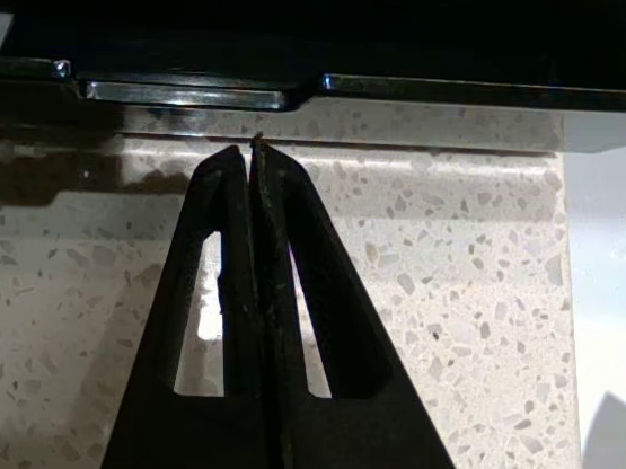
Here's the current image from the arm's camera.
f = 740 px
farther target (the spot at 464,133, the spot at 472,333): The spot at 472,333.
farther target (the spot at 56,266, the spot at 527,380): The spot at 527,380.
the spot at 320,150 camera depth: 19 centimeters.
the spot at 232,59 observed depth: 17 centimeters.
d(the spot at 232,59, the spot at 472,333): 9 centimeters.
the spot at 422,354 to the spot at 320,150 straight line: 6 centimeters.
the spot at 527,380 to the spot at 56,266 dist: 12 centimeters.
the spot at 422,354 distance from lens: 19 centimeters.
